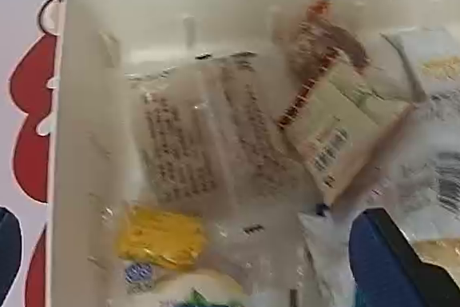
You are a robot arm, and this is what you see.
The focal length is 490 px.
Which sideways nudge to the barcode is the risky one with the yellow pack nearby, right or left from the camera's view?
Left.
I want a half-size crop that includes the barcode. Which half do I discard, left or right?
Left.
Sweeping your gaze up the frame from its lower edge, which would you notice first, the barcode or the yellow pack?
The yellow pack.
